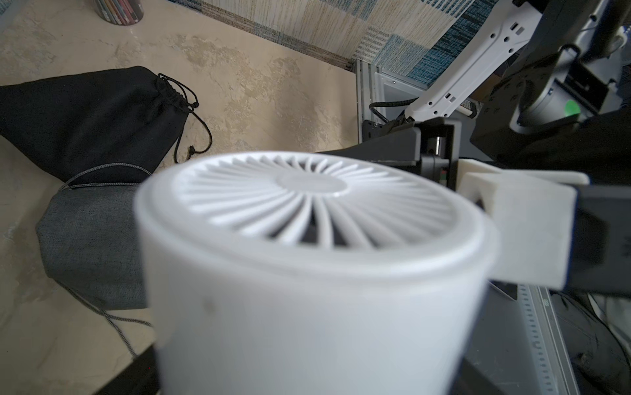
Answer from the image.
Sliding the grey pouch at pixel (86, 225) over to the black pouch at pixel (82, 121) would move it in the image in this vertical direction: up.
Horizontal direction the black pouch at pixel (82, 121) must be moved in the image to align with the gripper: right.
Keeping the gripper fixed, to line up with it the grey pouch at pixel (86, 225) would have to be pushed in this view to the right.
